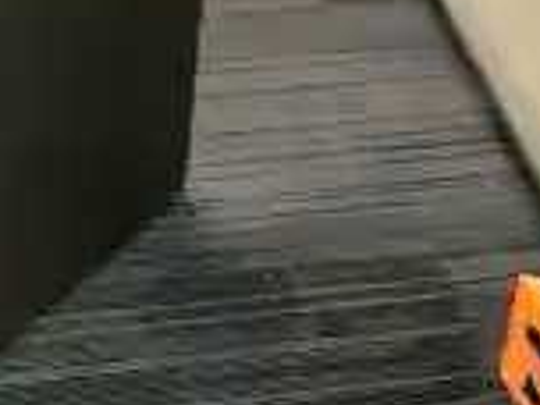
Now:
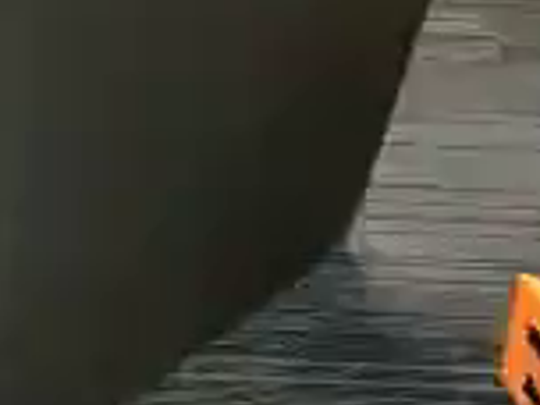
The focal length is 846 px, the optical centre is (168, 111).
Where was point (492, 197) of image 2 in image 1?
[320, 132]
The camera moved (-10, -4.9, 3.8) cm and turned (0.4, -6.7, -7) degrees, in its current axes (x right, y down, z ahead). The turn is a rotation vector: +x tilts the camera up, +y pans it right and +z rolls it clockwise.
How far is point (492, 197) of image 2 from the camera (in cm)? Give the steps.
In image 1: (320, 132)
Lens distortion: small
With the camera's turn undone = (320, 132) rotated by (-0.4, 6.7, 7) degrees = (420, 164)
Shift in x = 420 - 492 = -72 px
Pixels from centre = 420 - 168 = 252 px
Depth = (focal length * move right - pixels from centre * move ahead) / shift = (846 * (-10) - 252 * 3.8) / (-72) = (-8460 - 957.6) / (-72) = -9417.6 / (-72) = 130.8 cm
